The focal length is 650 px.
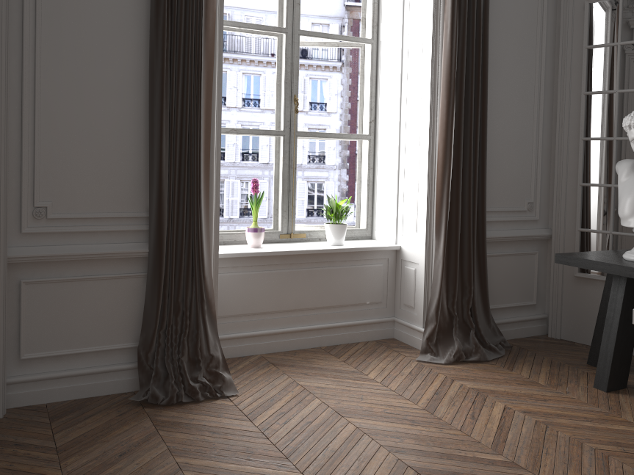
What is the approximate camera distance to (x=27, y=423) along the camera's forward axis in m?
3.21

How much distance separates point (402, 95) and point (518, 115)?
88 cm

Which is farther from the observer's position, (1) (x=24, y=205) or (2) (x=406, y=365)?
(2) (x=406, y=365)

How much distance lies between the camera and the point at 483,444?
309 centimetres

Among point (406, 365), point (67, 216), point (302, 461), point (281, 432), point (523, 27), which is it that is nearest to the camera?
point (302, 461)

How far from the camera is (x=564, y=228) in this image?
4.83 metres

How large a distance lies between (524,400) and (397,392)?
0.70 meters

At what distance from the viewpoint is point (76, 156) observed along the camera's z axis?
134 inches

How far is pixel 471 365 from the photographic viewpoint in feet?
13.9

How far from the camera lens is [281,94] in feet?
15.5

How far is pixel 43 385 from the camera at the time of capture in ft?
11.3

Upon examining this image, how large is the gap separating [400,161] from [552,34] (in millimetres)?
1546

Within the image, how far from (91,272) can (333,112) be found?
15.7 feet

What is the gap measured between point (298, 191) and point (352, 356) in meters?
3.68

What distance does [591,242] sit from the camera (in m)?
4.70

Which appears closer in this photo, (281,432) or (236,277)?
(281,432)

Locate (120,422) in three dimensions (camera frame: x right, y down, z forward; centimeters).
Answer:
(-95, 89, 325)

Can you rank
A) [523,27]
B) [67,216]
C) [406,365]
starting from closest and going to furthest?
[67,216], [406,365], [523,27]

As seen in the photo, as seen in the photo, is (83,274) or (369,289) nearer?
(83,274)

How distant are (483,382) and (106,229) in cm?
234

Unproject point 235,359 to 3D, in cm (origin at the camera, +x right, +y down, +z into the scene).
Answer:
(-52, 78, 427)

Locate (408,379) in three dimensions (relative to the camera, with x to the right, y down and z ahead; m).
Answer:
(0.55, 0.85, 3.96)

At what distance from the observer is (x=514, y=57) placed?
4.66 m
